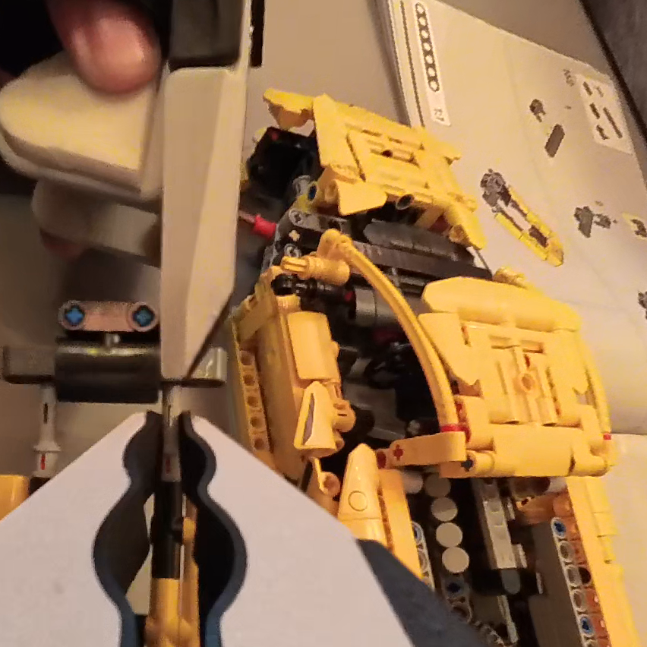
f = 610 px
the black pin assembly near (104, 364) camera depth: 0.13m
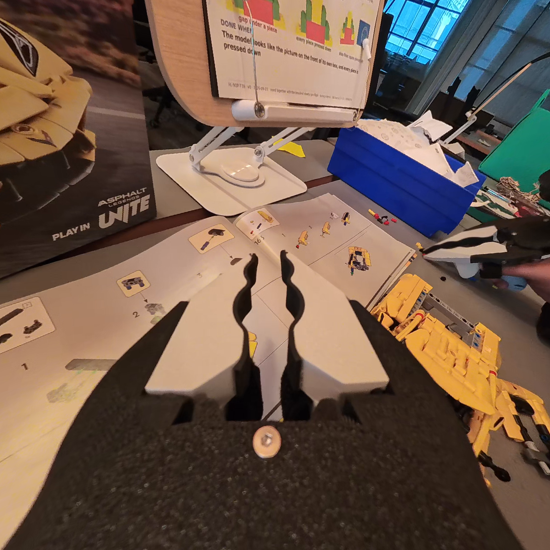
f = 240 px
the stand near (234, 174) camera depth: 0.39m
